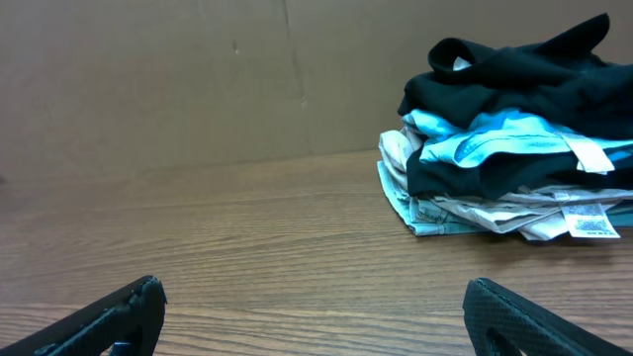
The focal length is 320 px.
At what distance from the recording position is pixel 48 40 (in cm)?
59.4

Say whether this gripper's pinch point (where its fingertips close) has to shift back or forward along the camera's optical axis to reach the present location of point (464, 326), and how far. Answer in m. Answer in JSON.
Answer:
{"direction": "forward", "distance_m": 0.176}

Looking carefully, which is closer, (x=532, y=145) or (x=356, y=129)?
(x=532, y=145)

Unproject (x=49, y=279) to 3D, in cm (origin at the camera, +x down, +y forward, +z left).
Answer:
(13.9, 42.9, 35.6)

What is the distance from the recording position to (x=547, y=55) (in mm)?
326

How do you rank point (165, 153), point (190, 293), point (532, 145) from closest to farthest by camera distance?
point (532, 145) → point (190, 293) → point (165, 153)

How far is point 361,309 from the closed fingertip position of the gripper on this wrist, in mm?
234

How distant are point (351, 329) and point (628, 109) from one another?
319 millimetres

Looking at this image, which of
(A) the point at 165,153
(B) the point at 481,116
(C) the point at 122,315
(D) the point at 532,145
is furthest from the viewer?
(A) the point at 165,153

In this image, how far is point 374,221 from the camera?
0.424 m

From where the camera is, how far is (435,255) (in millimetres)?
349

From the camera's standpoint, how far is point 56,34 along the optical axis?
1.924 feet

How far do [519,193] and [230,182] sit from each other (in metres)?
0.460

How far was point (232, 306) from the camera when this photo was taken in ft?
1.097

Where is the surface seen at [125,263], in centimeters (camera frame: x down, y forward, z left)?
(11.8, 43.2, 25.6)

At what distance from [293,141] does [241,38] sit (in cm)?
20.8

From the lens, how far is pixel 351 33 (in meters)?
0.521

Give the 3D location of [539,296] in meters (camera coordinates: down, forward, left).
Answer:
(0.107, 0.283, -0.202)

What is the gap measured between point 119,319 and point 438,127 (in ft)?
1.101

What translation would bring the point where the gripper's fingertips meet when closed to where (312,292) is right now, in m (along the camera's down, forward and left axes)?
(0.085, 0.238, 0.001)

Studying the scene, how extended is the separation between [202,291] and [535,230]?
0.355 meters

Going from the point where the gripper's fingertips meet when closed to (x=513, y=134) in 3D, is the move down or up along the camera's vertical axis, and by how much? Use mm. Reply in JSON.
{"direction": "up", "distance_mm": 74}

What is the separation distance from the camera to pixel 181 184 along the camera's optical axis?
637 mm

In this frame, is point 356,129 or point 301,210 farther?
point 356,129

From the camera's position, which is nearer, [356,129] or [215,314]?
[215,314]

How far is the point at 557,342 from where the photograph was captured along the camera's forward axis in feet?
0.197

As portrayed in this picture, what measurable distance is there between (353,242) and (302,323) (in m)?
0.123
